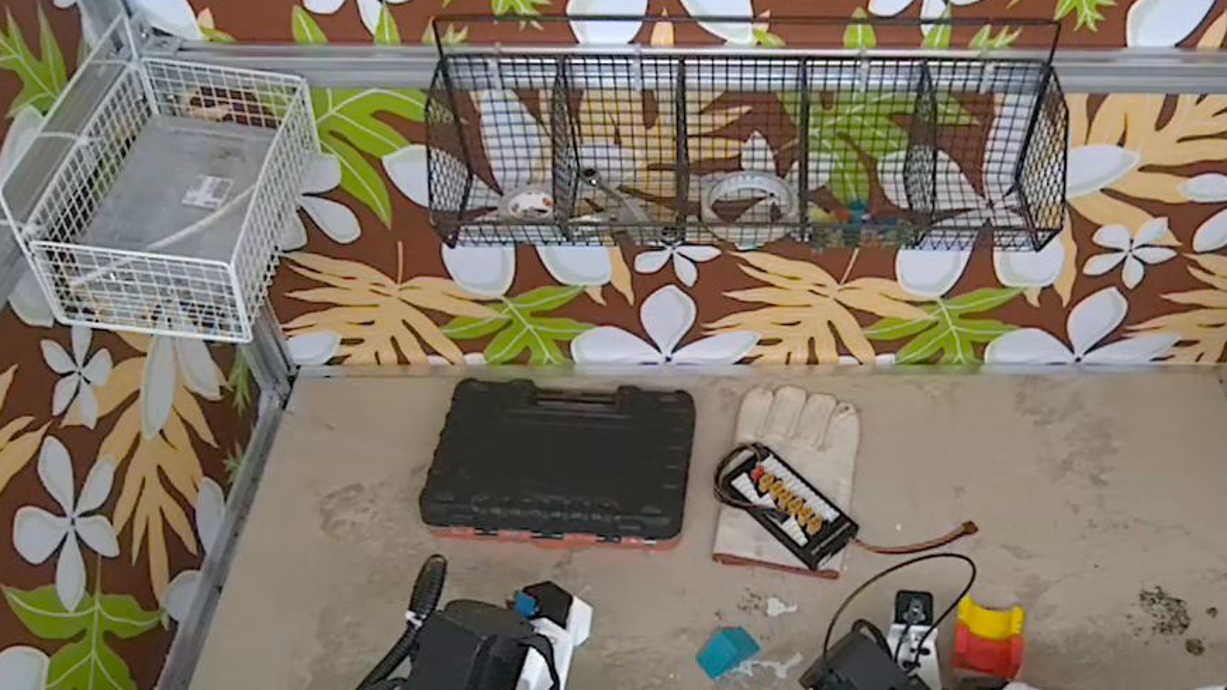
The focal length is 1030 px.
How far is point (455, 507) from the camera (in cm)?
103.8
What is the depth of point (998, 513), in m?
1.099
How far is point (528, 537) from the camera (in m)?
1.042
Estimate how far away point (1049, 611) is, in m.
1.027
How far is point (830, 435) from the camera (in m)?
1.152
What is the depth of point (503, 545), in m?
1.064
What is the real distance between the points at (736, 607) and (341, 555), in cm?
41.9
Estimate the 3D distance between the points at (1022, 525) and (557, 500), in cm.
48.8
